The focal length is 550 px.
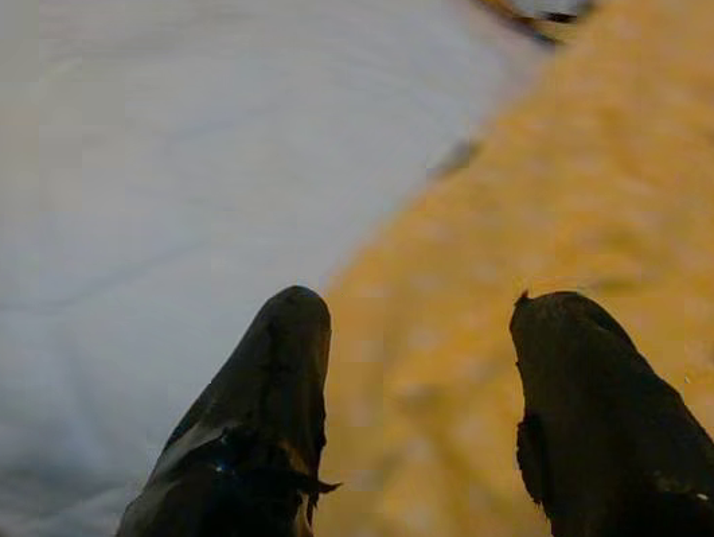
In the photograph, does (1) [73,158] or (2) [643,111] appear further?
(1) [73,158]

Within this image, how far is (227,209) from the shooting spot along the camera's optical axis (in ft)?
1.028

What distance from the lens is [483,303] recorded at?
0.244 metres

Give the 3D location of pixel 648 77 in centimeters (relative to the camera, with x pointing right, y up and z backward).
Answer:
(15.3, 10.0, -27.2)

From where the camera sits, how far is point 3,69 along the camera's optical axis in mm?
415

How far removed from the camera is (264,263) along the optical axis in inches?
11.40

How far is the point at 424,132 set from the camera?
13.57 inches

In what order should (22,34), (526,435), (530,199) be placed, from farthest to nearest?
(22,34) > (530,199) > (526,435)

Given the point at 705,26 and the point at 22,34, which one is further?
the point at 22,34

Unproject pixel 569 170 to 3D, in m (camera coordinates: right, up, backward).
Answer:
(0.108, 0.050, -0.267)

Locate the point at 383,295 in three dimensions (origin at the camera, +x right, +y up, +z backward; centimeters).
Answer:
(1.3, -1.3, -25.2)

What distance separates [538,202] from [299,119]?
0.175 meters

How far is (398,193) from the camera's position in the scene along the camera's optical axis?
12.32 inches

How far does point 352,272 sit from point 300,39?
250 millimetres

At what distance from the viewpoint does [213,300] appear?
0.279 meters

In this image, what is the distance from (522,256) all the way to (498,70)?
0.192 metres

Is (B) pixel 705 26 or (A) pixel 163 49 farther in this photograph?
(A) pixel 163 49

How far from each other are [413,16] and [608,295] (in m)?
0.307

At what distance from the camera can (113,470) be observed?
255 millimetres

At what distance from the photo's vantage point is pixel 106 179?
33.4 centimetres

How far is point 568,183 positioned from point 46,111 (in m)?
0.347

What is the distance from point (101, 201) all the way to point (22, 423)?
12.9cm

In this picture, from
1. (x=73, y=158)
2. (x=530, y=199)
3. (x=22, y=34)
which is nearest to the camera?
(x=530, y=199)
